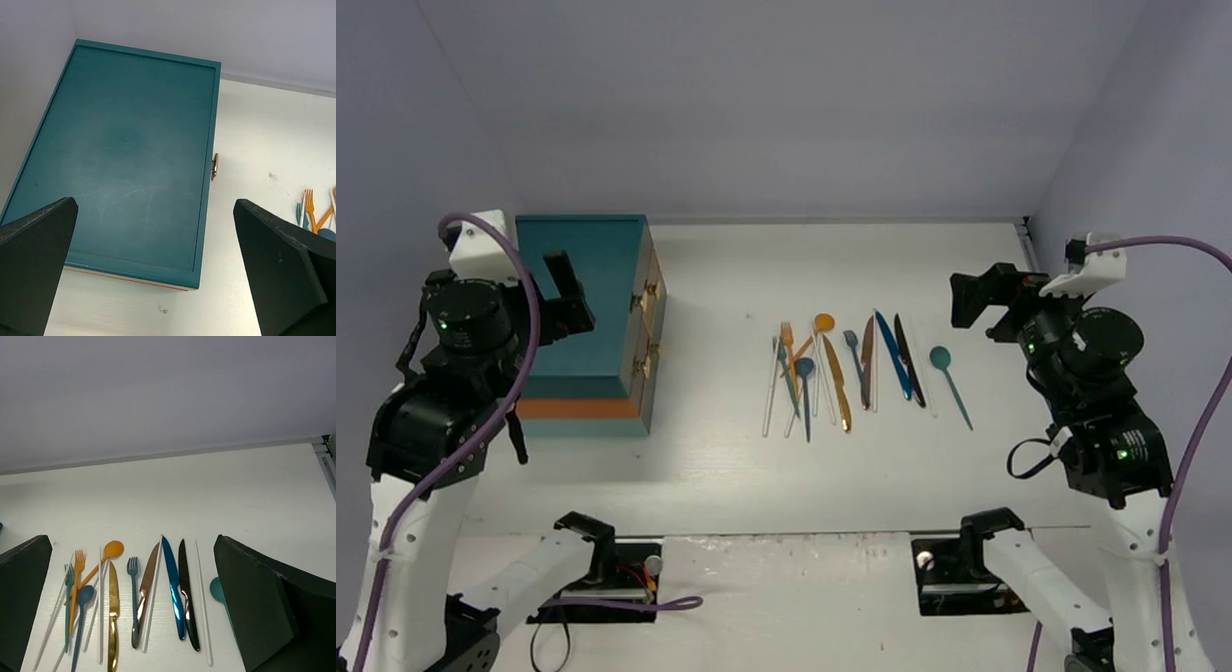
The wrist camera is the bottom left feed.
Measured from the fingertips, the black knife seen at (187, 602) is 408 millimetres away.
The side offset from the fingertips to the brown knife seen at (145, 591) works out to 29 millimetres right.
Depth-wise, along the approach, the gold knife seen at (112, 616) lies in front of the fingers by 99 millimetres.
From the viewpoint of this photo, the blue knife seen at (174, 591) is 524 millimetres away.
Seen from the wrist camera, the gold knife seen at (112, 616) is offset from the fingertips by 34 millimetres left.
The off-center distance of the blue fork seen at (133, 567) from the gripper centerline is 4 millimetres right.
